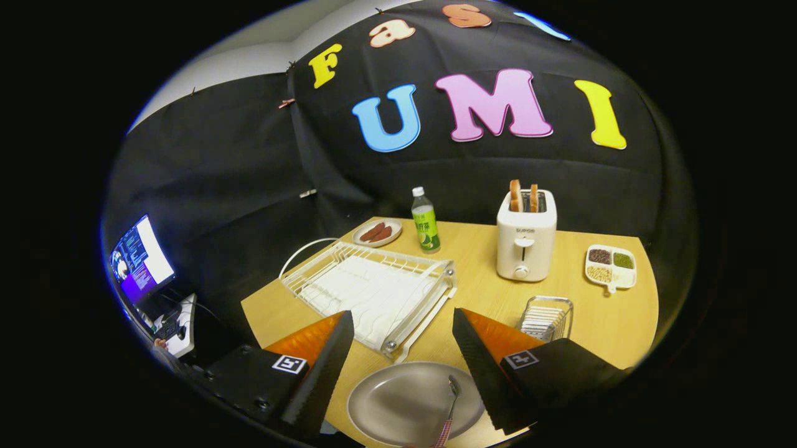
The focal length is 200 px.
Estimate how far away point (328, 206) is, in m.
1.041
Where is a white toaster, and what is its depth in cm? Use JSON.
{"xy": [527, 229], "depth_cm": 32.3}
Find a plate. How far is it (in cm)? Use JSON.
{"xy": [394, 223], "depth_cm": 78.5}
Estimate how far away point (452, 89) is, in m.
0.494
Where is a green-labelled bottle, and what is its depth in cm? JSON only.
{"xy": [421, 204], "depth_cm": 51.5}
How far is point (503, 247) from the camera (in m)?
0.380
